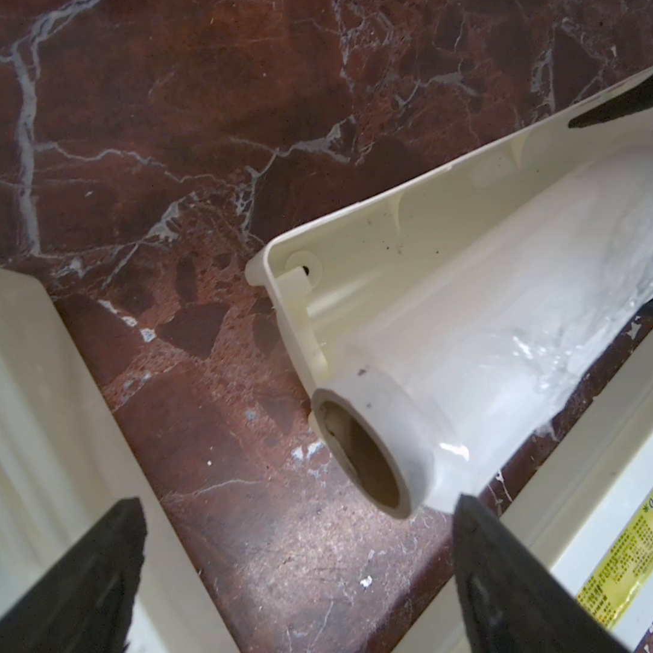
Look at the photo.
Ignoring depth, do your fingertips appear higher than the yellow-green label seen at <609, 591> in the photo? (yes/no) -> Yes.
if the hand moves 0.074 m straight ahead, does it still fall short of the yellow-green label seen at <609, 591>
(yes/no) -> no
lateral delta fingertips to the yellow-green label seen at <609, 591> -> 15.9 cm to the right.
